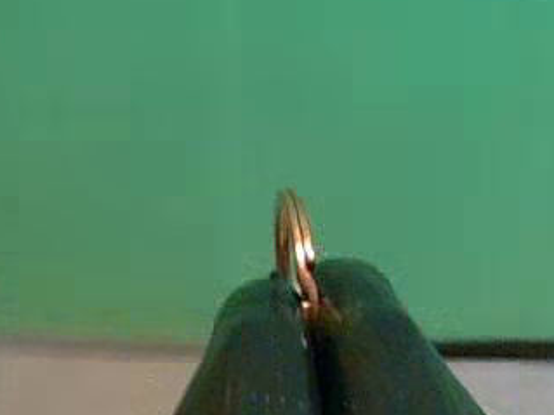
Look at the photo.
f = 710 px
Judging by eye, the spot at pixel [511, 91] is 26.3 centimeters from the camera.
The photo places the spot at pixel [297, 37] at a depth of 25.6 centimeters.
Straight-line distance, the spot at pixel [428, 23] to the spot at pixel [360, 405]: 20.9 centimeters.
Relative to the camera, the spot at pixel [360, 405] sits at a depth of 6.4 centimeters.
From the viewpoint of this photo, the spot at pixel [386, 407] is 6.4 centimeters away.
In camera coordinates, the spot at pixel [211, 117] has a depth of 27.3 centimeters.
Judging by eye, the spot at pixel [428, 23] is 25.2 centimeters from the camera.
